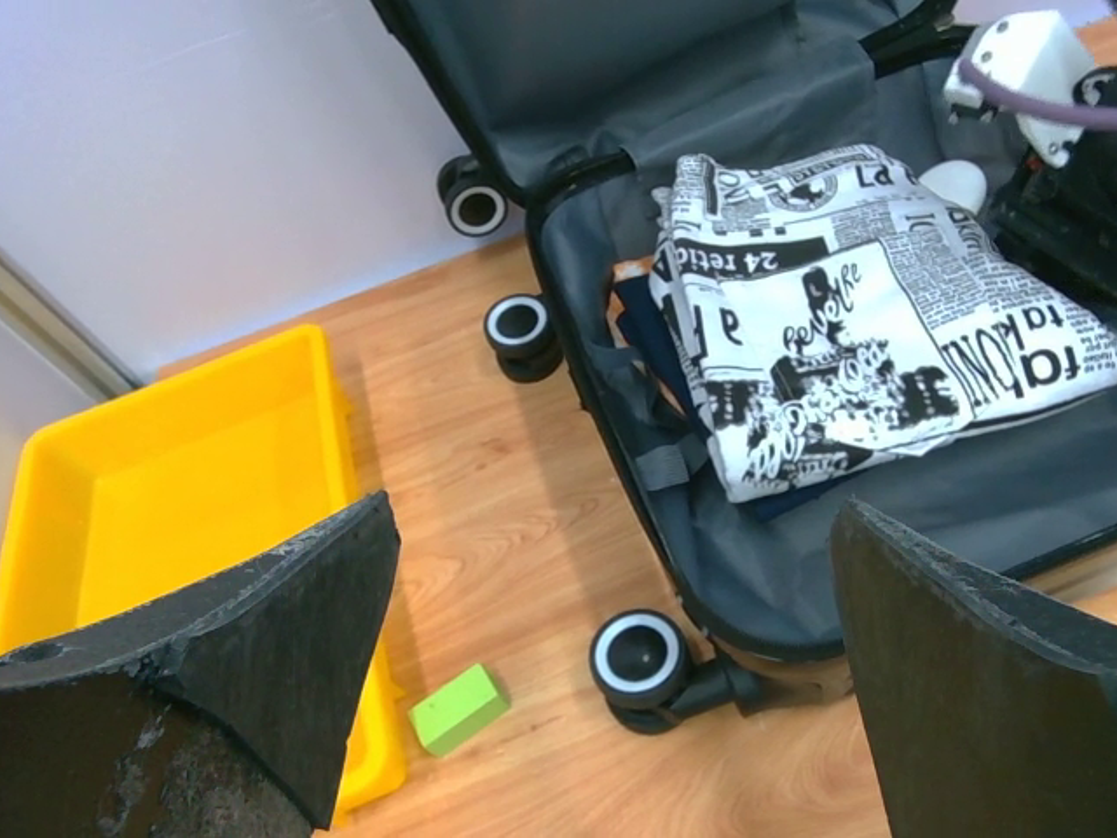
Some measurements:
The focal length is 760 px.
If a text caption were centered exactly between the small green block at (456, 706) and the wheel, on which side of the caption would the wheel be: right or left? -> right
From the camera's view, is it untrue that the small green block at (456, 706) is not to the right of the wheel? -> no
